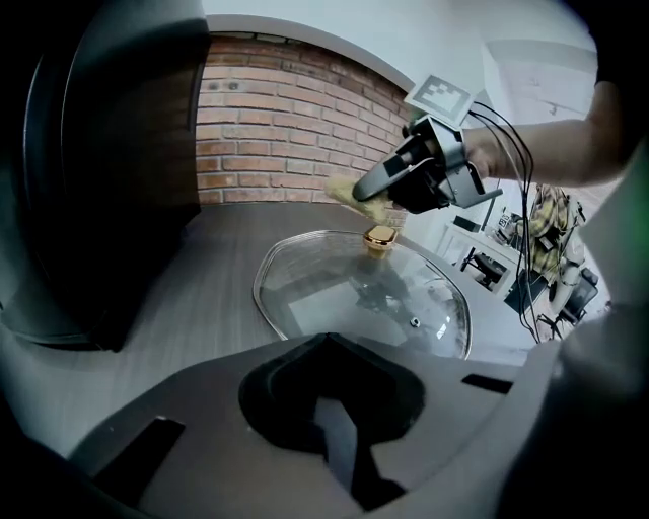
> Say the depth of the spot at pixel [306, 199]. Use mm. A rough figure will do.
About 650 millimeters.
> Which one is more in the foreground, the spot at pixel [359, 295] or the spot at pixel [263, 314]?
The spot at pixel [263, 314].
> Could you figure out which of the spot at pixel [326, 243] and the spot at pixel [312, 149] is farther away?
The spot at pixel [312, 149].
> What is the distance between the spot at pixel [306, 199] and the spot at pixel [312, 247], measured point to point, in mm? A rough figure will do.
About 449 millimeters.
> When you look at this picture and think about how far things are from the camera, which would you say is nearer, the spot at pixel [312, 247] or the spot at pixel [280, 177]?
The spot at pixel [312, 247].
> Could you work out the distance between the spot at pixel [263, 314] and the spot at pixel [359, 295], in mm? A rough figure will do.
About 112 millimeters.
